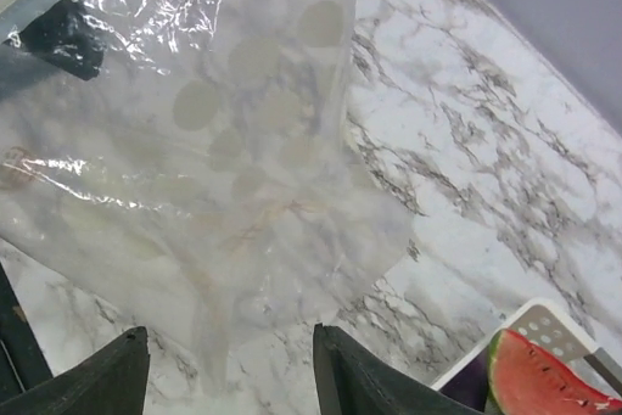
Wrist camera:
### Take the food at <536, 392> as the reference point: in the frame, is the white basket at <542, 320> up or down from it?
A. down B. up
B

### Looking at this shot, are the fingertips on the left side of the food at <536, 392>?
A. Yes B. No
A

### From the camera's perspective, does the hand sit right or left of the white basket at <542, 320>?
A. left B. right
A

